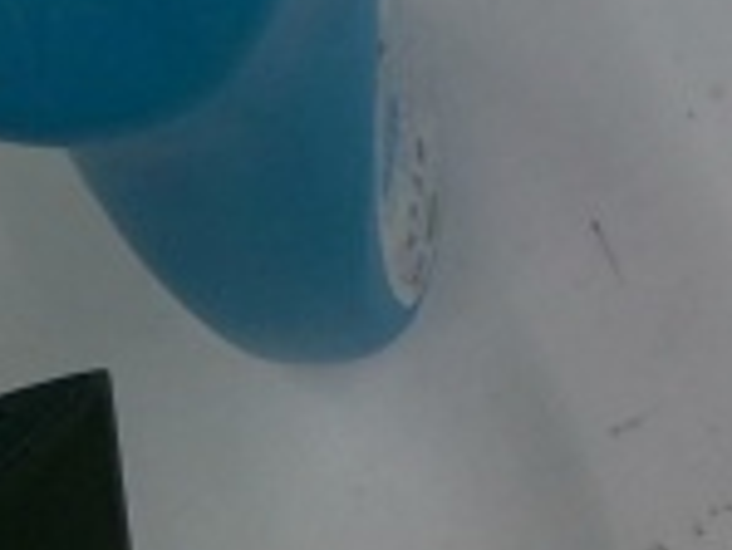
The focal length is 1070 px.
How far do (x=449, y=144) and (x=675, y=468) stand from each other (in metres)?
0.089

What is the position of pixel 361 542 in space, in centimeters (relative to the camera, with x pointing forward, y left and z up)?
(22.8, 0.0, -5.7)

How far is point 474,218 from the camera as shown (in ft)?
0.791

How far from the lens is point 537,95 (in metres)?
0.246

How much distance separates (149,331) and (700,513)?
0.127m

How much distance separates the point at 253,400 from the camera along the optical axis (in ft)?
0.783

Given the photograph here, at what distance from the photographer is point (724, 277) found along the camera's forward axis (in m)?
0.230

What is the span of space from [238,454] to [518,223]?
0.080m

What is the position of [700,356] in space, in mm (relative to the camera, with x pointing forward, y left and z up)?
(227, -74, -18)

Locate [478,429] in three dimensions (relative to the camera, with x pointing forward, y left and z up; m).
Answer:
(0.230, -0.025, -0.034)

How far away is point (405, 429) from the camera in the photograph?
0.232m

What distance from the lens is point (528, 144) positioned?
0.244 metres

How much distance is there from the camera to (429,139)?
9.20 inches

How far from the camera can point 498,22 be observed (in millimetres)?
251

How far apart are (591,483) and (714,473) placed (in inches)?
1.05

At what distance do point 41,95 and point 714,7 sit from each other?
191 millimetres

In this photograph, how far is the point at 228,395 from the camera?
0.239 m
